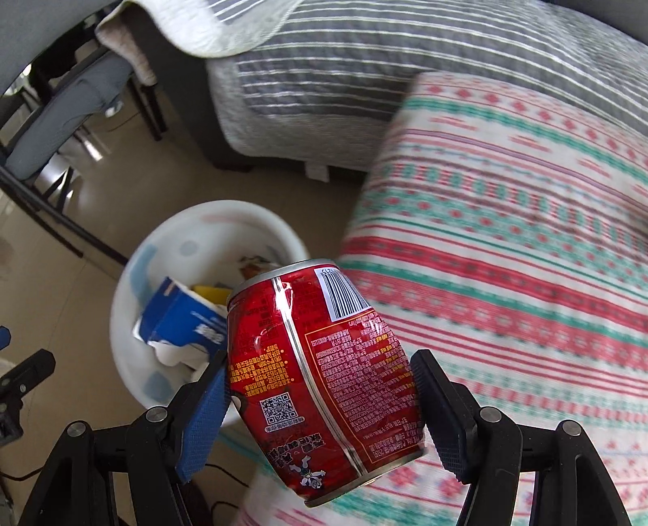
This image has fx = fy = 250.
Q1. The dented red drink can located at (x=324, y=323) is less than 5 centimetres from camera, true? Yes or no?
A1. no

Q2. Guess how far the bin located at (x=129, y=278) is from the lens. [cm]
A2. around 23.0 centimetres

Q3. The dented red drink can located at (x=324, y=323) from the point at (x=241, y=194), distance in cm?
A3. around 64.1 centimetres

